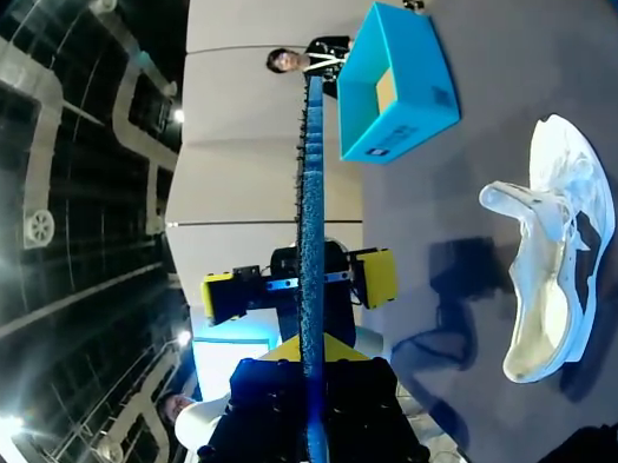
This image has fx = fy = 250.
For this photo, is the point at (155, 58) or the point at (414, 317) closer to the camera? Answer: The point at (414, 317).
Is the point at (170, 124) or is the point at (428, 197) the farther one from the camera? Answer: The point at (170, 124).
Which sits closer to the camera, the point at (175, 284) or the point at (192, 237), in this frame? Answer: The point at (192, 237).
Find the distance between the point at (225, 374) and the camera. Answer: About 1.7 m.
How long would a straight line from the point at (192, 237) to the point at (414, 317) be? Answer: About 1.5 m.
